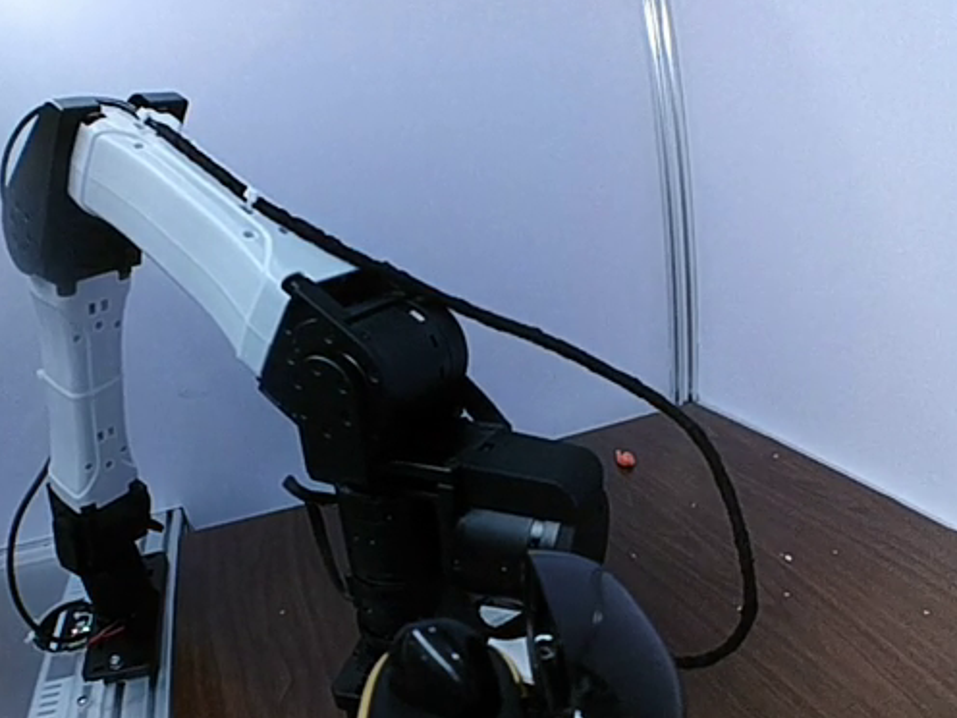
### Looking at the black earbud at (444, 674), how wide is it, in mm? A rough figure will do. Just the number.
14

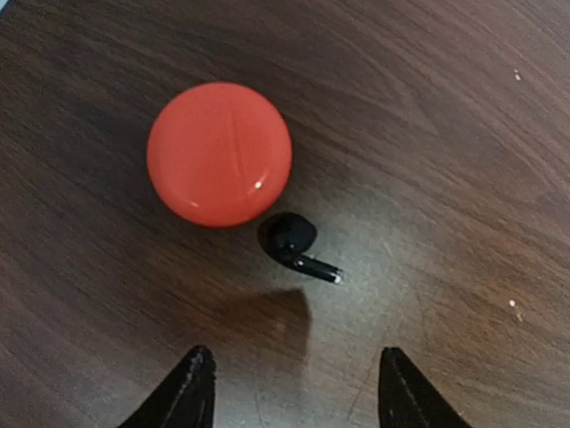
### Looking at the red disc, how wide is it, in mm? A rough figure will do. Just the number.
48

